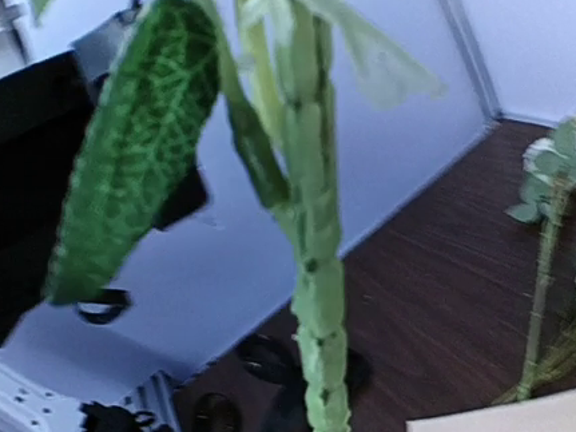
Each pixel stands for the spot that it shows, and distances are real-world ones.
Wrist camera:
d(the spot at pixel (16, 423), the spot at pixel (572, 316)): 558 millimeters
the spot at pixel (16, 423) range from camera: 365 millimeters
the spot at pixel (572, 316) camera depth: 369 millimeters
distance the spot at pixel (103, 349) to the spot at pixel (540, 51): 789 millimeters
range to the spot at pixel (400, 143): 709 millimeters
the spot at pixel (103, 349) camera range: 617 millimeters
